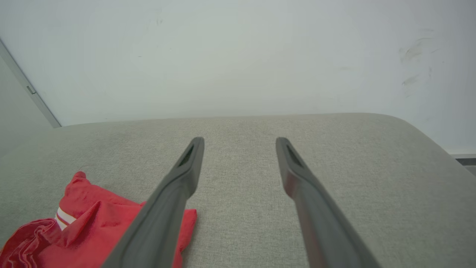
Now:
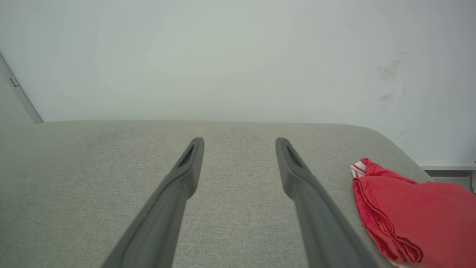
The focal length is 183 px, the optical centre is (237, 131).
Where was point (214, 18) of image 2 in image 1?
[217, 8]
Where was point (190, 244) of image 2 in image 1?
[198, 249]
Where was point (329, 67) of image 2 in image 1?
[344, 52]
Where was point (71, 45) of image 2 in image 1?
[80, 49]
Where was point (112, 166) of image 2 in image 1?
[121, 168]
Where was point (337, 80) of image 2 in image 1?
[354, 65]
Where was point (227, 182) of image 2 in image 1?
[236, 182]
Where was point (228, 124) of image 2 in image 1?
[237, 119]
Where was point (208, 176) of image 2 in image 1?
[216, 175]
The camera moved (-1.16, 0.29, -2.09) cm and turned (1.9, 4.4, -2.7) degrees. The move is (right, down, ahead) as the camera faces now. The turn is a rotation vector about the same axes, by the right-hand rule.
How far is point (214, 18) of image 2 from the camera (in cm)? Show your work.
Same point in image 1: (217, 8)
Lens distortion: small
Without the rotation = (217, 8) rotated by (-1.9, -4.4, 2.7) degrees = (209, 14)
Parallax in x = 209 − 214 = -5 px, too small to triangulate
Estimated depth ≈ 53.1 cm
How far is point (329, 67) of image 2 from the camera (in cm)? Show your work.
Same point in image 1: (344, 52)
Lens distortion: small
Without the rotation = (344, 52) rotated by (-1.9, -4.4, 2.7) degrees = (328, 67)
Parallax in x = 328 − 329 = -1 px, too small to triangulate
Estimated depth ≈ 57.3 cm
